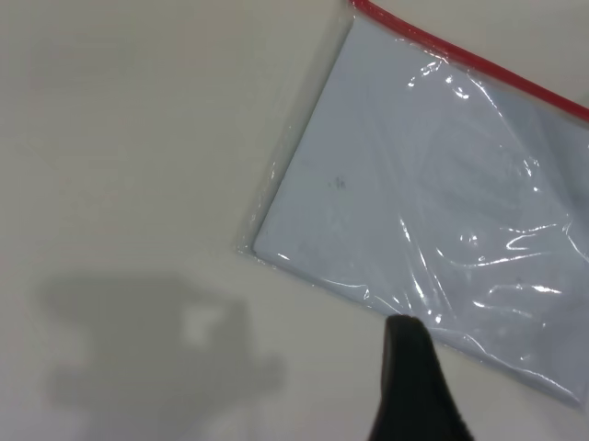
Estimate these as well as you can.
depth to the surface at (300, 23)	461mm
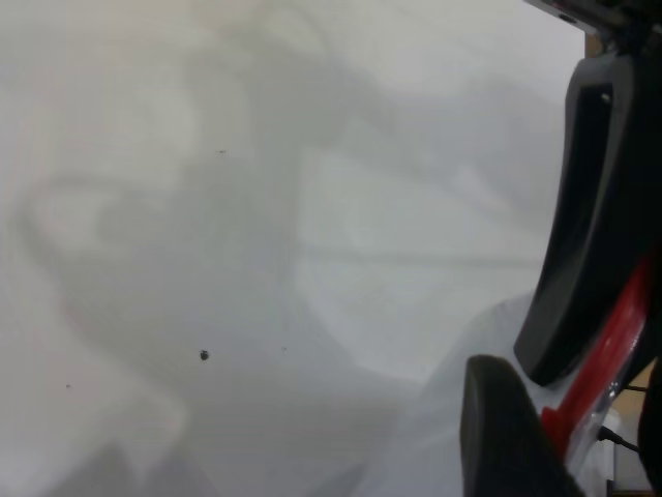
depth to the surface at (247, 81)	366mm
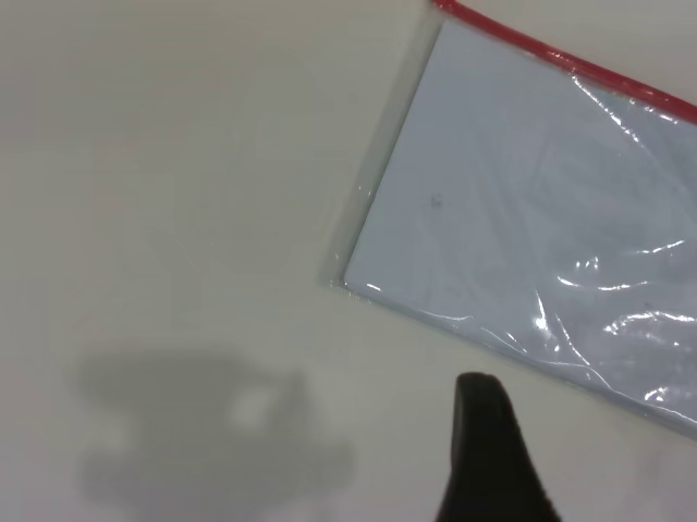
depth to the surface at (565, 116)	503mm
